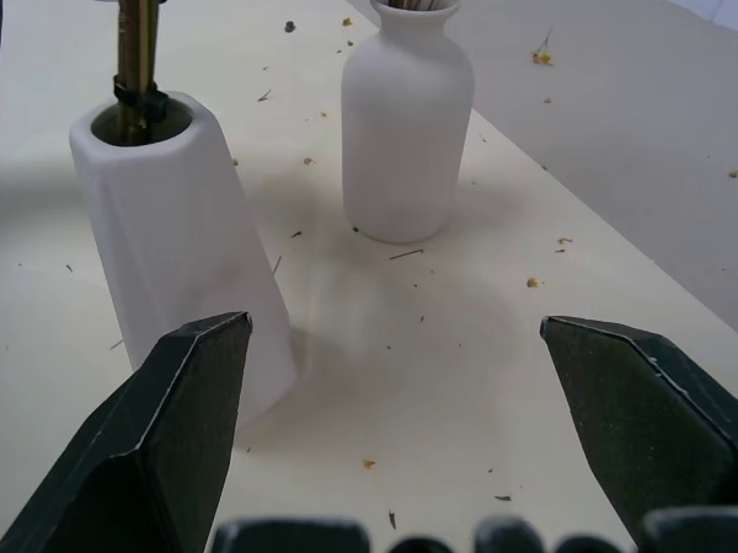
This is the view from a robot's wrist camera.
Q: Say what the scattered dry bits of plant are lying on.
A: A pale, flat surface
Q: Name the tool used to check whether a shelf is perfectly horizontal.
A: A spirit level
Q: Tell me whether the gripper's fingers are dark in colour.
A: Yes, the gripper's fingers are dark.
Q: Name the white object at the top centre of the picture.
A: A vase
Q: how far away is the bottle vase at column 407, row 122 from the spot at pixel column 396, row 221
A: 0.065 m.
